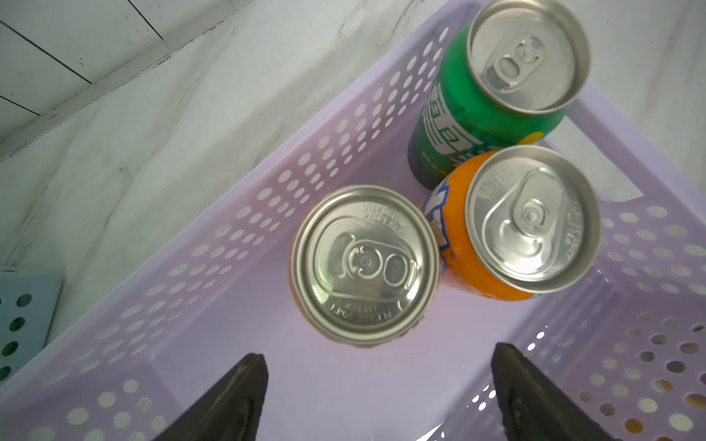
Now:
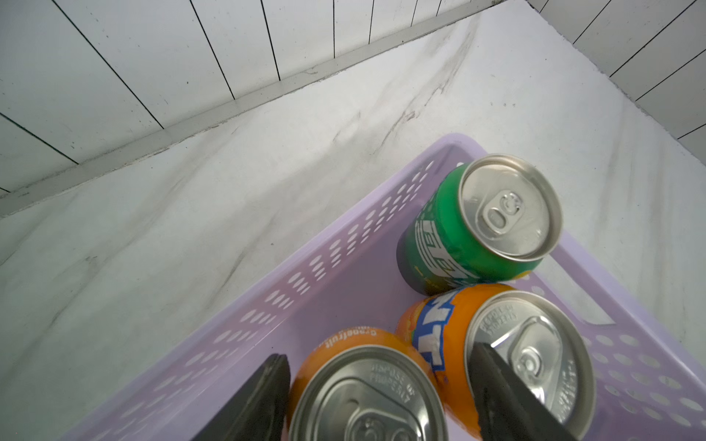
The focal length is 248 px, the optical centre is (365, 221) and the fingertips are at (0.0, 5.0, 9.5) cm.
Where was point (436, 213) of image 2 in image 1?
[442, 73]
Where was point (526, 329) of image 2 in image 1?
[526, 182]
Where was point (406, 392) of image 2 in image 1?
[399, 225]
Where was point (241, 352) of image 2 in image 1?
[252, 257]
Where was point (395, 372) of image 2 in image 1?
[387, 211]
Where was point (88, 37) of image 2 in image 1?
out of view
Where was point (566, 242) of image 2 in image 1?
[596, 105]
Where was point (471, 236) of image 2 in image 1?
[478, 91]
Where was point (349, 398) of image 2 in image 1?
[342, 233]
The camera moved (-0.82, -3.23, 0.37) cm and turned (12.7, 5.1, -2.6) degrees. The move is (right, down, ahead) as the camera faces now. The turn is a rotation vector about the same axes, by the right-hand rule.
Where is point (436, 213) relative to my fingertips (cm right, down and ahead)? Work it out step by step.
Match in image 1: (442, 73)
Lens distortion: small, but non-square pixels can throw off triangulation
Depth by eye ≈ 12.8 cm
Right of the camera = (x - centre x) · depth / focal length = (436 - 365) · 12.8 / 248 = 3.7 cm
Down from the camera = (y - centre y) · depth / focal length = (213 - 221) · 12.8 / 248 = -0.4 cm
Offset = (right, down, depth) - fingertips = (3.7, -0.4, 12.8) - (0.0, 5.0, 9.5) = (3.7, -5.4, 3.3) cm
Between the fingers? no
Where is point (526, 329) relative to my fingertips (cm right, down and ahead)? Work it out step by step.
Match in image 1: (526, 182)
Lens distortion: small, but non-square pixels can throw off triangulation
Depth by eye ≈ 9.9 cm
Right of the camera ≈ 6.4 cm
Down from the camera ≈ 4.0 cm
Offset = (right, down, depth) - fingertips = (6.4, 4.0, 9.9) - (0.0, 5.0, 9.5) = (6.4, -1.0, 0.4) cm
Between the fingers? no
